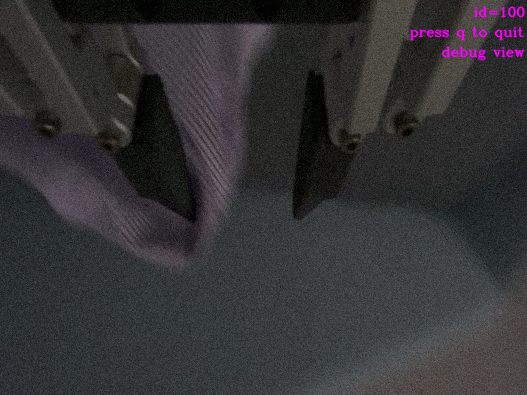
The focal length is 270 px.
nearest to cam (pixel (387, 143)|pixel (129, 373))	Pixel (129, 373)
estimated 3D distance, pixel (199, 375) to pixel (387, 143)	595mm
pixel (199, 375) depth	406mm
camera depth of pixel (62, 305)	358mm
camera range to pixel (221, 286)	490mm
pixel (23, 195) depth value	391mm
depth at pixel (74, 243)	396mm
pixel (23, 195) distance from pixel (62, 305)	142mm
